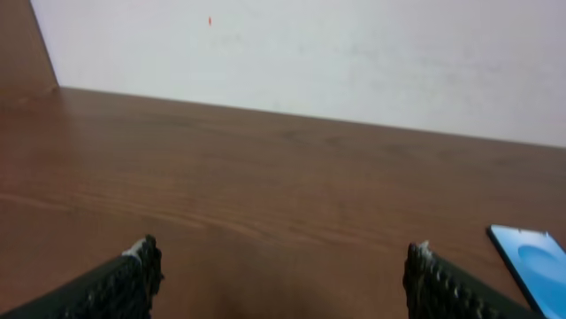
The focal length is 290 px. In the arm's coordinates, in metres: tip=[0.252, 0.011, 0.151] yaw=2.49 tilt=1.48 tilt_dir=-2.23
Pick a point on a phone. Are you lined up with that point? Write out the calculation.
Phone: pixel (530, 265)
Going straight down, the gripper lands: below the picture
Offset right in the picture ≈ 0.279 m
Offset up in the picture ≈ 0.141 m
Picture right, in the arm's axes = (cos(yaw), sin(yaw)) = (cos(2.49), sin(2.49)) = (-0.795, 0.606)
Picture up, in the arm's axes = (-sin(yaw), cos(yaw)) = (-0.606, -0.795)
Move = offset right × picture right + offset up × picture up = 0.279 × (-0.795, 0.606) + 0.141 × (-0.606, -0.795) = (-0.307, 0.057) m
Goal = tip + move = (0.252, 0.011) + (-0.307, 0.057) = (-0.055, 0.068) m
Length of the move = √((-0.307)² + 0.057²) = 0.312 m
Lined up (within 0.02 m)? 0.312 ≥ 0.02, so no
